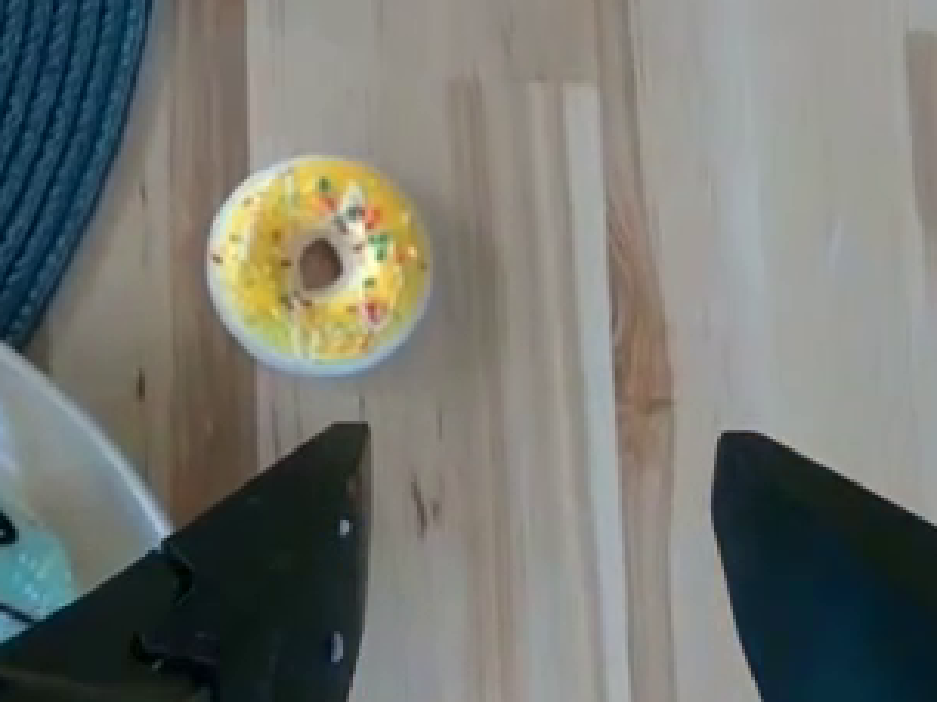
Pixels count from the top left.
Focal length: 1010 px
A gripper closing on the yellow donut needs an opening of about 5 centimeters.
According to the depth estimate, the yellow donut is 23 centimeters from the camera.
